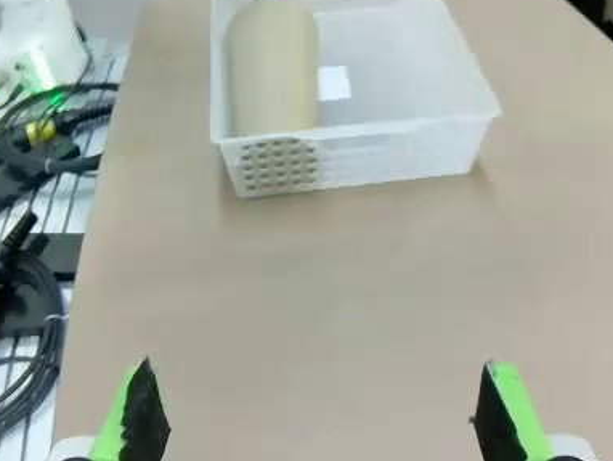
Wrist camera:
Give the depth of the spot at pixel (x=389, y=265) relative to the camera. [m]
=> about 0.41m
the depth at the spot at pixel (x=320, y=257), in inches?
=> about 16in
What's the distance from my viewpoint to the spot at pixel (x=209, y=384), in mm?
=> about 347mm
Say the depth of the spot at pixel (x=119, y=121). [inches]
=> about 22in
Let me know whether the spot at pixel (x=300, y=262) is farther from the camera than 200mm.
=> yes
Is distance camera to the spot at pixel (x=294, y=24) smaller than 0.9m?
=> yes
